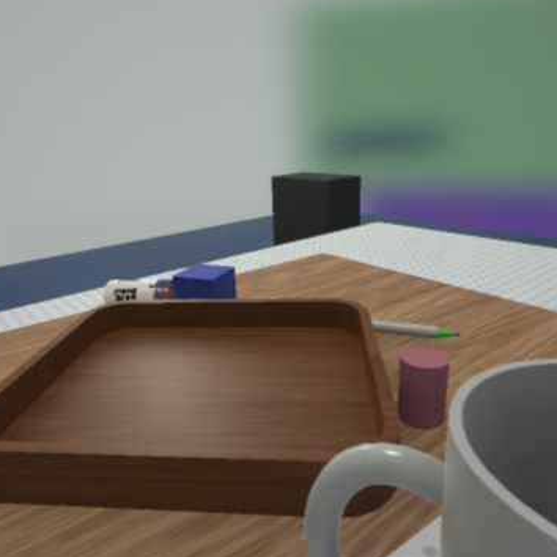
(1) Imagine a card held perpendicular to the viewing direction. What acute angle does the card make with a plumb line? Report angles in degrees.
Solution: 17 deg
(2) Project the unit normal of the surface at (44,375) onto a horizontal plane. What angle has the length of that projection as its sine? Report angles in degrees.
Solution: 89 deg
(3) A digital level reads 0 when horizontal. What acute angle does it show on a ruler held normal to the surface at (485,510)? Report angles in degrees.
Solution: 0 deg
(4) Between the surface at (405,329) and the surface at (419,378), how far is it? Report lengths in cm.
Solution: 13 centimetres
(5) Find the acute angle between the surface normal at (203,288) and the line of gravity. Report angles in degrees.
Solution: 90 deg
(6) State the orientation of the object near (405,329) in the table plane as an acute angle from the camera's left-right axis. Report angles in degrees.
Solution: 20 deg
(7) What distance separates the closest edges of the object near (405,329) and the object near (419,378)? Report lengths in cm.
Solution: 10 centimetres
